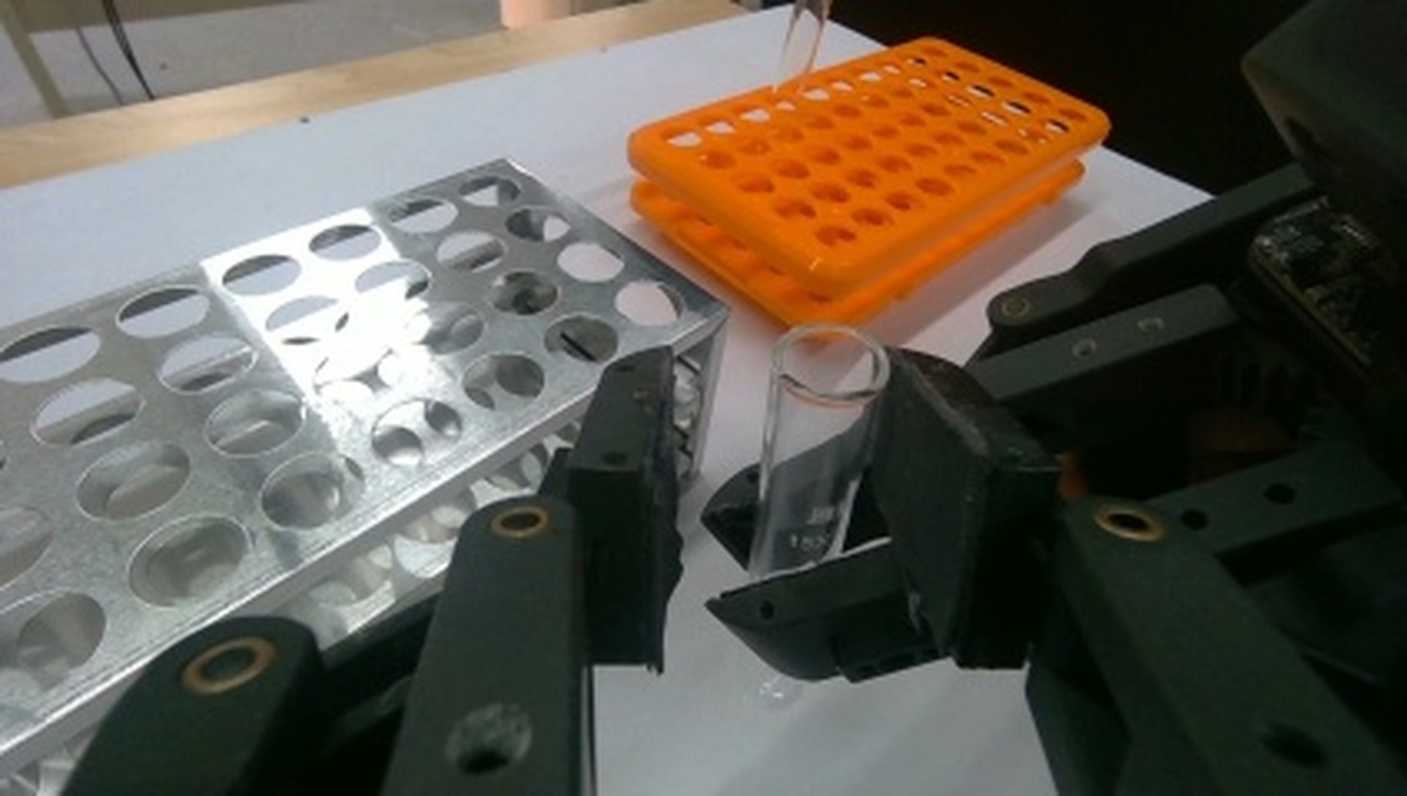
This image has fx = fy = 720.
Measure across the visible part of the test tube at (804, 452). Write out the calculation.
Actual span: about 1.6 cm
Endpoints: (765, 448), (868, 459)
Span in pixels = sqrt((868 - 765)^2 + (459 - 448)^2) = 104 px
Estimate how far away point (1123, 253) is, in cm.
12.7
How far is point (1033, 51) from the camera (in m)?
0.987
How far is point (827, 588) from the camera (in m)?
0.110
